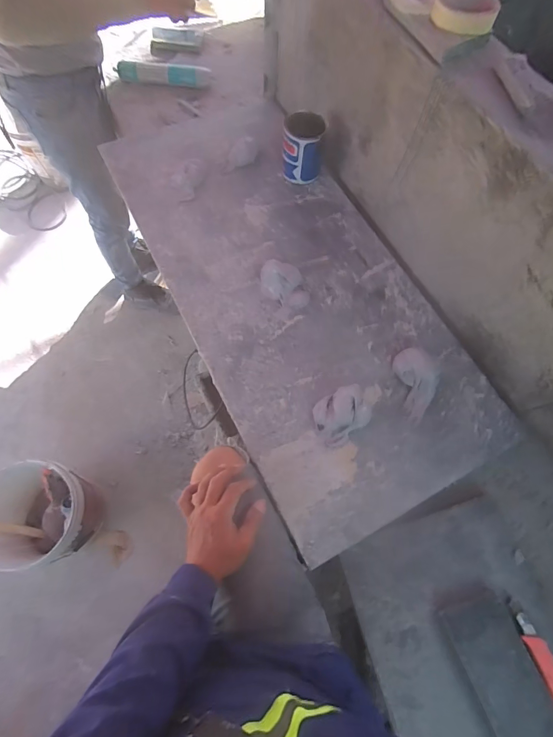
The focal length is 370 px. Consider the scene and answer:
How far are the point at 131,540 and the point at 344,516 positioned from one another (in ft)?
3.284

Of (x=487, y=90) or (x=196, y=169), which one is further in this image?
(x=196, y=169)

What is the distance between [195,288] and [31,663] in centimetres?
131.7

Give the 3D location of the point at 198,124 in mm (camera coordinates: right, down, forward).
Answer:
(-214, -667, 1009)

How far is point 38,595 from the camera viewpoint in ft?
3.994

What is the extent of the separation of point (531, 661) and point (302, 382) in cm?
57.0

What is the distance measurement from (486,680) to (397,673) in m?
0.132

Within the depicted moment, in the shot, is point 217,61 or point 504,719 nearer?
point 504,719

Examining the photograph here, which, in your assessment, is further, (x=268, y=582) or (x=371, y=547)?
(x=371, y=547)

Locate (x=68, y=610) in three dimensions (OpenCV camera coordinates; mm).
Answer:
(-683, 795, 1212)

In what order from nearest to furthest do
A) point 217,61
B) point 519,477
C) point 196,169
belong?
point 519,477 → point 196,169 → point 217,61

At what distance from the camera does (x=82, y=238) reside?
5.818 ft

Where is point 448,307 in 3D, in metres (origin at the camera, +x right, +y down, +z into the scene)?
(0.368, -0.132, 0.791)

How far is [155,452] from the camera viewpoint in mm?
1432

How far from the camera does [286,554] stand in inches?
22.43

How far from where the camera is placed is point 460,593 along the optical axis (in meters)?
0.610

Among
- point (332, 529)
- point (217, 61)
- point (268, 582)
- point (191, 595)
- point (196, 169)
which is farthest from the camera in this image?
point (217, 61)

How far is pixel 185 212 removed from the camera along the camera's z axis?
2.868 ft

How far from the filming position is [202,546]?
52.3 centimetres

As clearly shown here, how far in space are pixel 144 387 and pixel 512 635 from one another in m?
1.356

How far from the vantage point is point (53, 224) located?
1.803 m

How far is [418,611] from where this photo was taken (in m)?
0.603

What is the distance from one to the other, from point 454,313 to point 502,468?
321 millimetres
